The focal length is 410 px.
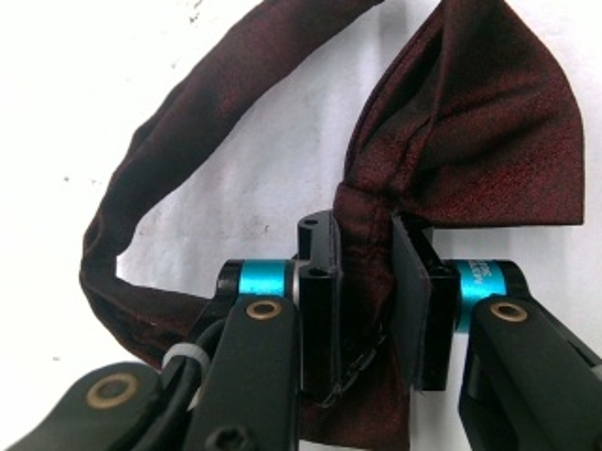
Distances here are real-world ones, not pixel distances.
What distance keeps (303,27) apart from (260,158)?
39mm

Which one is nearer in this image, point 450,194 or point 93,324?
point 450,194

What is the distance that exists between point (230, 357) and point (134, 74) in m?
0.101

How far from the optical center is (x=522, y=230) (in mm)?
98

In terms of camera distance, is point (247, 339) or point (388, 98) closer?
point (247, 339)

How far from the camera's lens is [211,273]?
12.1 cm

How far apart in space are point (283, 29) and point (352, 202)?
0.042 meters

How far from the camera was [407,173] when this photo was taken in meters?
0.090

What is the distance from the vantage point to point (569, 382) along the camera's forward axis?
0.051 meters

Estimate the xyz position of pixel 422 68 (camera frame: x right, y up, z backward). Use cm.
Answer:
(2.8, 3.6, -9.2)

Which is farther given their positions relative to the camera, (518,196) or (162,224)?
(162,224)

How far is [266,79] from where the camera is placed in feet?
0.335

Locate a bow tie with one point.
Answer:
(476, 132)

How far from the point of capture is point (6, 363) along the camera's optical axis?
131mm

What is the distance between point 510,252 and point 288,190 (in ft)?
0.200

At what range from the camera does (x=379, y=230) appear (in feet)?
0.308

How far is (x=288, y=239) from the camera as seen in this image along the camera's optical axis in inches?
4.63

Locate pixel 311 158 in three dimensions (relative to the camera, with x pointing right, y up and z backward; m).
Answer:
(0.003, 0.019, -0.117)
